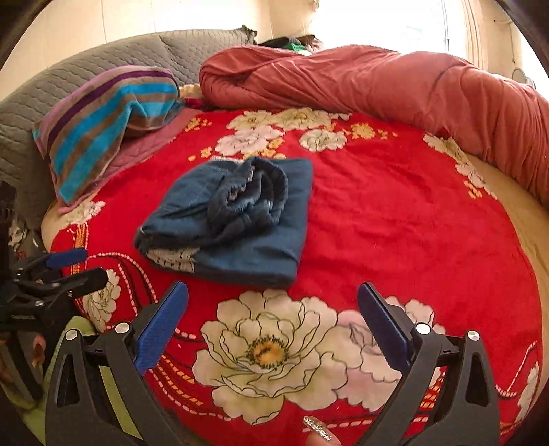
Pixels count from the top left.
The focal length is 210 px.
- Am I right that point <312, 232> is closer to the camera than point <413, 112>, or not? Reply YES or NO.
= YES
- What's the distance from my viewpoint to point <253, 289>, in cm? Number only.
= 18.9
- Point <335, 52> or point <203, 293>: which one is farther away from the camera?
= point <335, 52>
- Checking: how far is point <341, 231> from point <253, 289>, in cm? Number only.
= 12.0
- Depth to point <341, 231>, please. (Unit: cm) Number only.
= 23.3
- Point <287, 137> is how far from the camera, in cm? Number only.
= 44.6
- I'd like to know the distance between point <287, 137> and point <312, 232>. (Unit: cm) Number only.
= 29.5
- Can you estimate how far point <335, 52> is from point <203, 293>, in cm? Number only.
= 81.7
